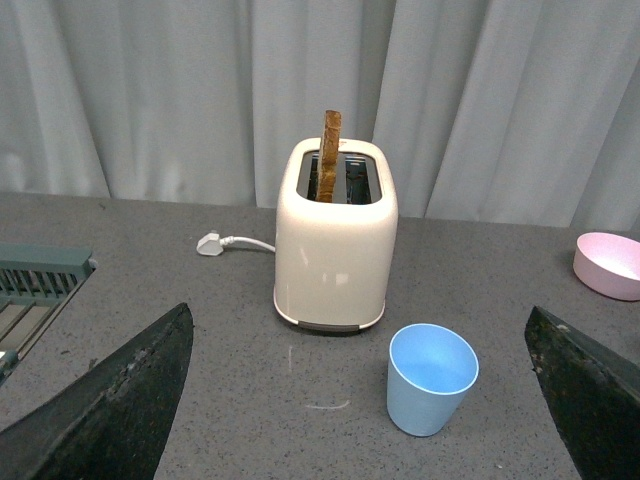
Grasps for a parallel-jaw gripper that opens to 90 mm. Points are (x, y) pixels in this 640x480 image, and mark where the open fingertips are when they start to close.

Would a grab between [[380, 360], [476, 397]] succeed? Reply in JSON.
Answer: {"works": true}

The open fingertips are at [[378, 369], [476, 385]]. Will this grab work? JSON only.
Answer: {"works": true}

